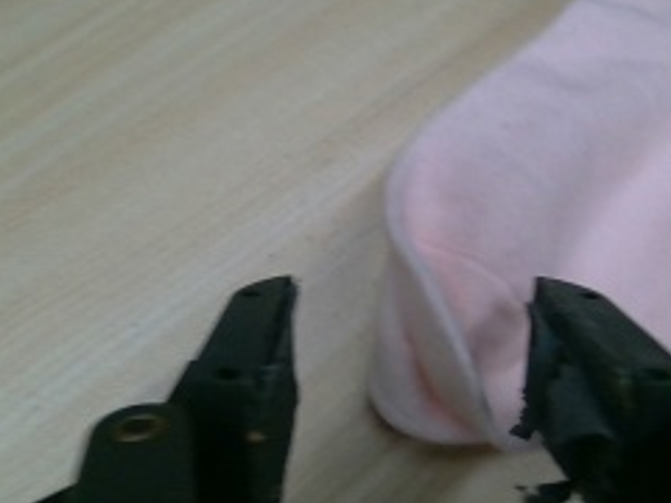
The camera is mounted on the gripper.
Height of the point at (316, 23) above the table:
0 mm
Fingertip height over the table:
20 mm
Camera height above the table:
127 mm
